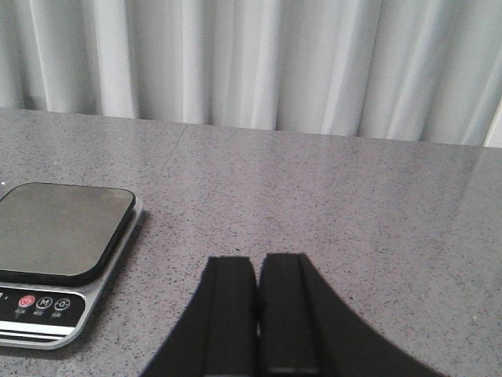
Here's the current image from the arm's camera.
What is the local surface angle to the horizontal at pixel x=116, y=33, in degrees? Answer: 87
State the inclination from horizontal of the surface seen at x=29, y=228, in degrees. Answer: 1
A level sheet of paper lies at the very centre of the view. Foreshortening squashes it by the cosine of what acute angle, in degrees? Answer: 59
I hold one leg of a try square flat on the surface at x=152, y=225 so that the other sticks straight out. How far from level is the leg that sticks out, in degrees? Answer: 90
